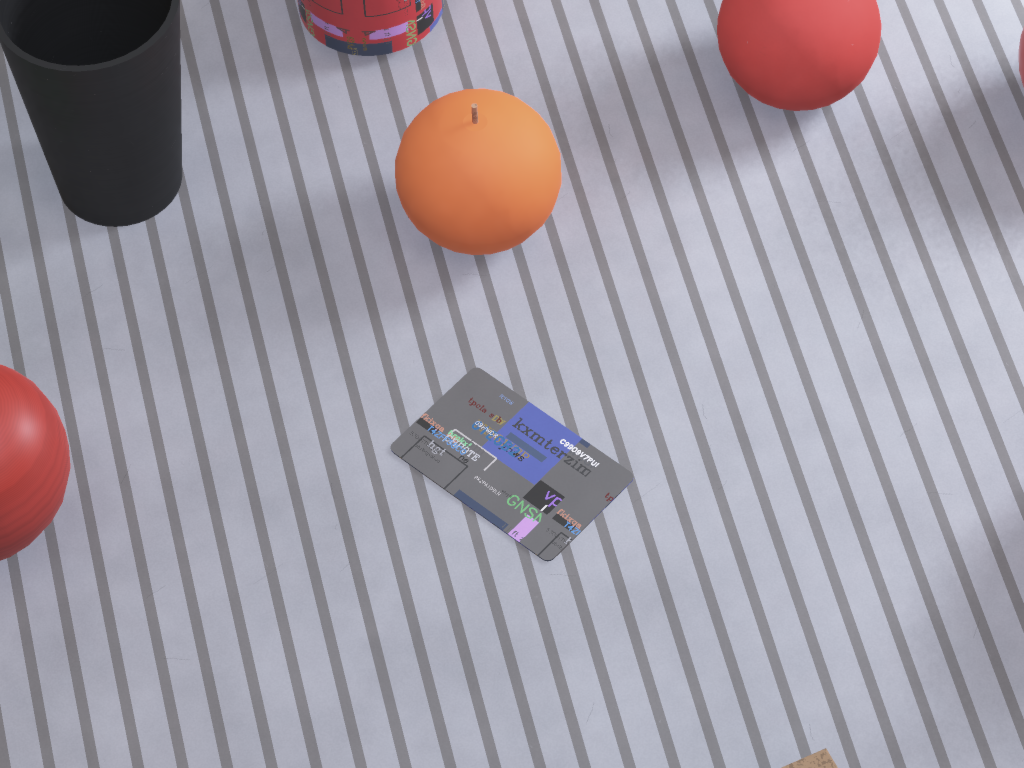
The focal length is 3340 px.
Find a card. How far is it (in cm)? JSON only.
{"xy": [512, 463], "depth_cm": 134.4}
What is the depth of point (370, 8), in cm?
144.2
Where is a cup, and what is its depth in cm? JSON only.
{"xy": [105, 106], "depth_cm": 134.7}
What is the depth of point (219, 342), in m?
1.385
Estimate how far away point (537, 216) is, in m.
1.378
